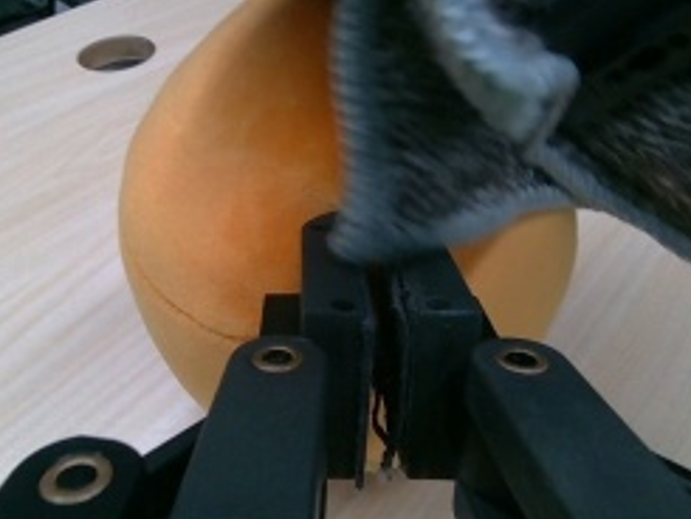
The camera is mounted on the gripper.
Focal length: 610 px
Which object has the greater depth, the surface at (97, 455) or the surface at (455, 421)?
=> the surface at (455, 421)
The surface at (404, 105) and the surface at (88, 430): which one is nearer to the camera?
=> the surface at (404, 105)
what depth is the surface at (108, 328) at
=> 8.9 inches
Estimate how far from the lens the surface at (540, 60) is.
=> 3.9 inches
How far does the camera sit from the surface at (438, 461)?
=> 3.4 inches
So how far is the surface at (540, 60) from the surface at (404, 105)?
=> 0.9 inches
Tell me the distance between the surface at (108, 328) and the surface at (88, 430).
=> 1.7 inches
